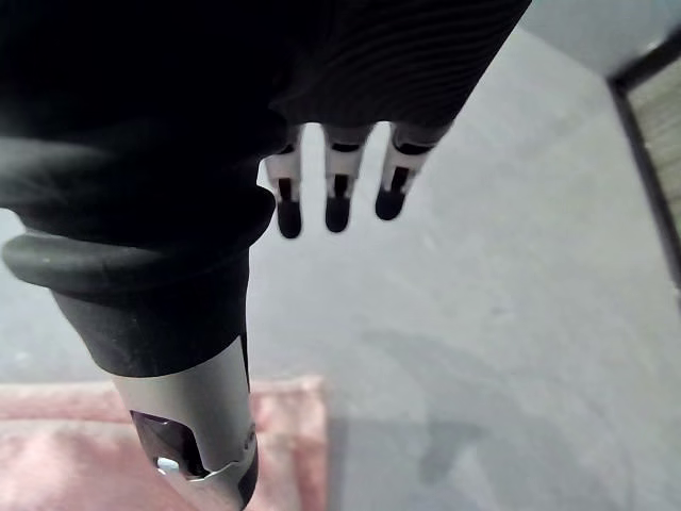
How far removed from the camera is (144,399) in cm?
6.7

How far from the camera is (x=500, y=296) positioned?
0.365 m

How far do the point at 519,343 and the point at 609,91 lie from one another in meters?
0.648

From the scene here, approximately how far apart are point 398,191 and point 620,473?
1.457 feet

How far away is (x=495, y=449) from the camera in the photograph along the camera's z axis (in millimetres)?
301

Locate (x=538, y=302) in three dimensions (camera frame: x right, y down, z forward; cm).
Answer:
(24.8, 4.3, 38.3)

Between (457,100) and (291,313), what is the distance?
218 millimetres

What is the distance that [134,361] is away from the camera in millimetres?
62

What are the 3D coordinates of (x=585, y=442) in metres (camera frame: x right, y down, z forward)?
(0.274, 0.190, 0.342)

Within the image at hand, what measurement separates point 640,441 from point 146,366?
54.2cm

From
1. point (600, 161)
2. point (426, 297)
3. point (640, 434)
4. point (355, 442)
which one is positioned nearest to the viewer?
point (355, 442)

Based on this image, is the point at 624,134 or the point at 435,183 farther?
the point at 624,134

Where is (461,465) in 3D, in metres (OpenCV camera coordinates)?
(0.115, 0.176, 0.283)

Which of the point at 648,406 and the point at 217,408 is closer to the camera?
the point at 217,408

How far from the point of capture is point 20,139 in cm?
4.2

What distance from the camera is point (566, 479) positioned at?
0.319 metres

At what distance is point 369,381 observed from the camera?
0.277m

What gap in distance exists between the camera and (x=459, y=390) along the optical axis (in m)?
0.307

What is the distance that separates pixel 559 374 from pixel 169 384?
16.61 inches

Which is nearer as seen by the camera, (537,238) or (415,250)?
(415,250)

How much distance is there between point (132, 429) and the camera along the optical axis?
0.689 ft

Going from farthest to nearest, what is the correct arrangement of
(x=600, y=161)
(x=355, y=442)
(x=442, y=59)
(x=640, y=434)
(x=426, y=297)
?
1. (x=600, y=161)
2. (x=640, y=434)
3. (x=426, y=297)
4. (x=355, y=442)
5. (x=442, y=59)

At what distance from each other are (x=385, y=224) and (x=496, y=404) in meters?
0.211
